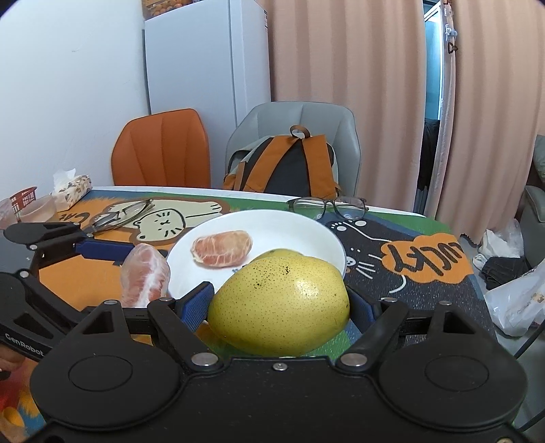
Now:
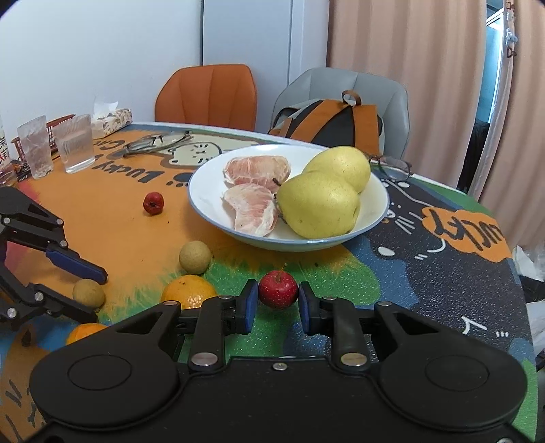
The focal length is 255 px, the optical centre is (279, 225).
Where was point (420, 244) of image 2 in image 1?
[382, 287]
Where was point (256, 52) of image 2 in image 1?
[201, 94]
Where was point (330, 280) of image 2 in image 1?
hidden
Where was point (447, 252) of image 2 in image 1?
[408, 288]
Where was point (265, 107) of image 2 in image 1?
[218, 149]
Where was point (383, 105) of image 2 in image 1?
[331, 132]
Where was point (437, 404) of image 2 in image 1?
on the gripper
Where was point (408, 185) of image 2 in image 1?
[364, 222]
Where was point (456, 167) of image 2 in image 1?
[412, 170]
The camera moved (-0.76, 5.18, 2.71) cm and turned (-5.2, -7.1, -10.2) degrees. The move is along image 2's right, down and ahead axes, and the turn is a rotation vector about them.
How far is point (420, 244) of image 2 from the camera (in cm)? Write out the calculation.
In image 1: (382, 287)
Lens distortion: too large to triangulate
Depth by eye ≈ 24.1 cm
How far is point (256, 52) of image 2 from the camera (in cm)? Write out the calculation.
In image 1: (201, 94)
Lens distortion: too large to triangulate
Depth by eye ≈ 94.0 cm
